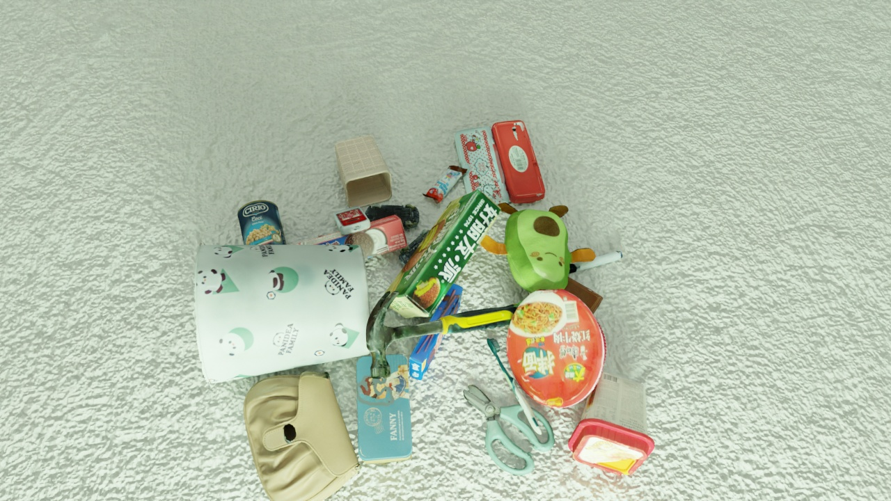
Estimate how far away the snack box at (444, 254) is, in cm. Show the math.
Opposite edges: (485, 194), (400, 316)
Actual span ≈ 26.1 cm
Span in pixels = sqrt((485 - 400)^2 + (316 - 194)^2) = 149 px
Focal length ≈ 640 px
Depth = focal length * actual span / span in pixels = 640 * 26.1 / 149 = 112.1 cm
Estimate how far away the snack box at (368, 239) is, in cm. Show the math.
Opposite edges: (299, 244), (396, 215)
Actual span ≈ 18.5 cm
Span in pixels = sqrt((396 - 299)^2 + (244 - 215)^2) = 101 px
Depth = focal length * actual span / span in pixels = 640 * 18.5 / 101 = 117.2 cm
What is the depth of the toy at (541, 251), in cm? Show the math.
Opposite edges: (487, 251), (593, 251)
Actual span ≈ 19.4 cm
Span in pixels = 593 - 487 = 106 px
Depth = focal length * actual span / span in pixels = 640 * 19.4 / 106 = 117.1 cm
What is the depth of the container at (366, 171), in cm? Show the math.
Opposite edges: (356, 137), (371, 204)
Actual span ≈ 13.4 cm
Span in pixels = sqrt((371 - 356)^2 + (204 - 137)^2) = 69 px
Depth = focal length * actual span / span in pixels = 640 * 13.4 / 69 = 124.3 cm
